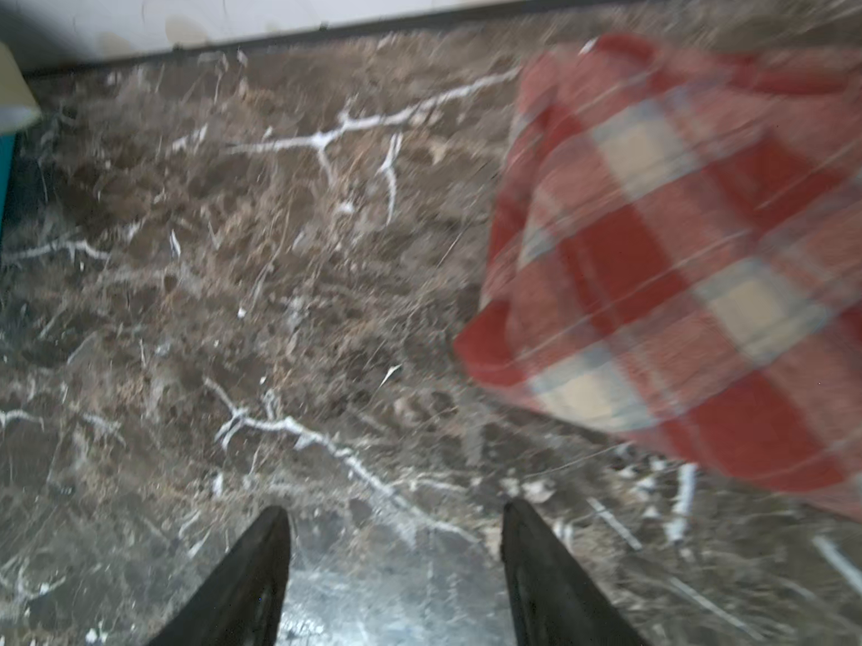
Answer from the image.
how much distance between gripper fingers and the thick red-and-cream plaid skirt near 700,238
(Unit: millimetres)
My estimate: 198 mm.
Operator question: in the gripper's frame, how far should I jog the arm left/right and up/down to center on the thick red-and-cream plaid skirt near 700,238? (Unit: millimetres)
Move the gripper 155 mm to the right and 33 mm up.
